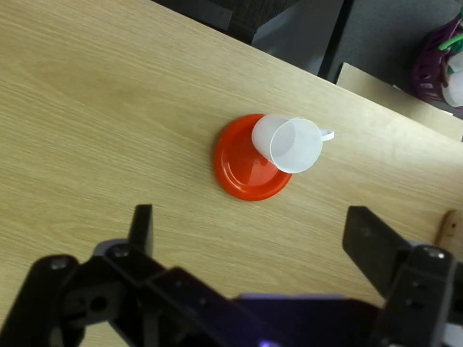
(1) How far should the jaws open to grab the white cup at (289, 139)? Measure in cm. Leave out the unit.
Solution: 7.1
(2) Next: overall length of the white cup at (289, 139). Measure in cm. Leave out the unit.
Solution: 10.3
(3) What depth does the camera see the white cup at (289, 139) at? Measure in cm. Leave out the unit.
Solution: 47.2
